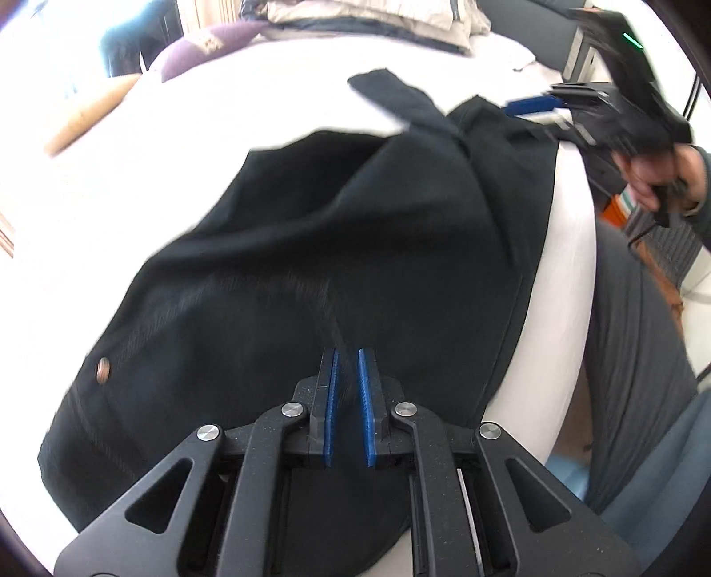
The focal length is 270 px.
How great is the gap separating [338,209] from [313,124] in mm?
204

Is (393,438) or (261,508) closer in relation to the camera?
(261,508)

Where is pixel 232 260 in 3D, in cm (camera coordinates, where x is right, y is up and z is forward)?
(-6.8, 1.7, 14.6)

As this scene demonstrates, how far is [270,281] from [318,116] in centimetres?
26.8

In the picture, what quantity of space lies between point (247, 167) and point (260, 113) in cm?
22.6

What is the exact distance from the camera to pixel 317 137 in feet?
0.58

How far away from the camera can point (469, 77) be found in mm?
485

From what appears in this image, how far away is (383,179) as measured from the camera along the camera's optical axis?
0.17 meters

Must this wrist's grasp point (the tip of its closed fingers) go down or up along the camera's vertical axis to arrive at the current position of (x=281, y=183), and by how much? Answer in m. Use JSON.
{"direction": "up", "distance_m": 0.105}

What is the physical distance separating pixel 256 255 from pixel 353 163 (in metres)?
0.10

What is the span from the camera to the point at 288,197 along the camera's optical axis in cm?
16.6

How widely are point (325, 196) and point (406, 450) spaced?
155mm

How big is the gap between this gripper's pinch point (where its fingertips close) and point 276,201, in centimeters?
10.8

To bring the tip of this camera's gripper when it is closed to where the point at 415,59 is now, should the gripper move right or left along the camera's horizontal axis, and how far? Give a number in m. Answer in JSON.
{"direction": "right", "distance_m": 0.171}

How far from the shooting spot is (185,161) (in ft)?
0.84

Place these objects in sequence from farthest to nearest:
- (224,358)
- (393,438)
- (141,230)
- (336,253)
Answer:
(141,230) → (336,253) → (224,358) → (393,438)

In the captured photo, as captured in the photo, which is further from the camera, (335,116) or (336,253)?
(335,116)

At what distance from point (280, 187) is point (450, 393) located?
0.16 meters

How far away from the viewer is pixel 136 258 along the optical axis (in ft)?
0.68

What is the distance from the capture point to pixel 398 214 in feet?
0.55

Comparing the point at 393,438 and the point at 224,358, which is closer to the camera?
the point at 393,438

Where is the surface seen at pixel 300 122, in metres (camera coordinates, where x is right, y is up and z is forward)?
(-0.064, 0.209, 0.292)

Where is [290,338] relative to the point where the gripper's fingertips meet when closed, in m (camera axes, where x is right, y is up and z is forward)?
(-0.031, 0.010, 0.005)

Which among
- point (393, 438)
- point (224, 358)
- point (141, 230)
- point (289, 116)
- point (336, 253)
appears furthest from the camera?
point (289, 116)

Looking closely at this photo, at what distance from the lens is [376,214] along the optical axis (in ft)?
0.54

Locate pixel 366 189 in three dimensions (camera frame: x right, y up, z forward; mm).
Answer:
(10, 65, 168)

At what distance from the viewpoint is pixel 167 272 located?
140mm
